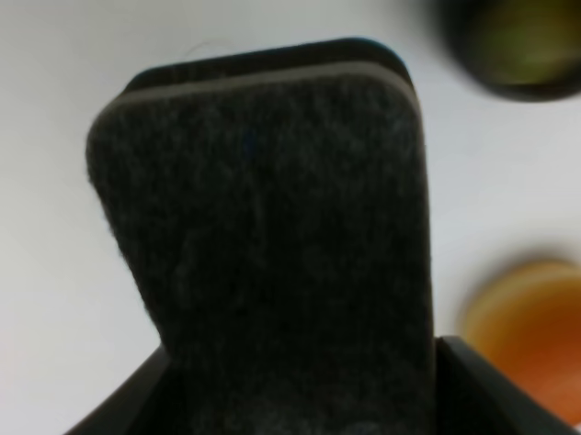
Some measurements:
> Depth estimate for point (271, 254), please. (in inches) Roughly is fine.
3 in
> What's the z-distance of point (186, 324) from the camera (inches)? Roughly is fine.
4 in
> Tell me the distance from the viewpoint to point (486, 402). (in inches) Roughly is fine.
4 in
